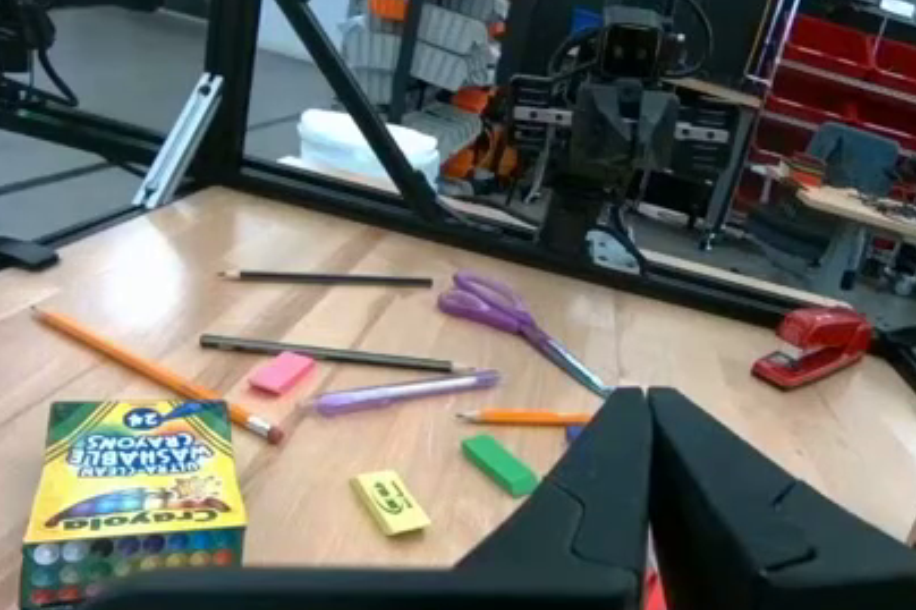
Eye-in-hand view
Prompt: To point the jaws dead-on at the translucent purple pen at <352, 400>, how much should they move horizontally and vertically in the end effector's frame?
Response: In the gripper's own frame, pointing the fingers straight at the translucent purple pen at <352, 400> calls for a shift of 5.4 inches to the left and 6.1 inches down.

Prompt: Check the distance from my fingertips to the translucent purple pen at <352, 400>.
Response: The fingertips are 13.7 inches from the translucent purple pen at <352, 400>.

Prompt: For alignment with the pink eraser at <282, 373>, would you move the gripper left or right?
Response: From what I can see, left.

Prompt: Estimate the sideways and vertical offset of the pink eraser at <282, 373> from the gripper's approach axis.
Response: The in-plane displacement from the gripper axis to the pink eraser at <282, 373> amounts to 7.2 inches to the left and 5.7 inches down.

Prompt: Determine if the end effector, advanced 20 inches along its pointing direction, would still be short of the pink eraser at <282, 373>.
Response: No

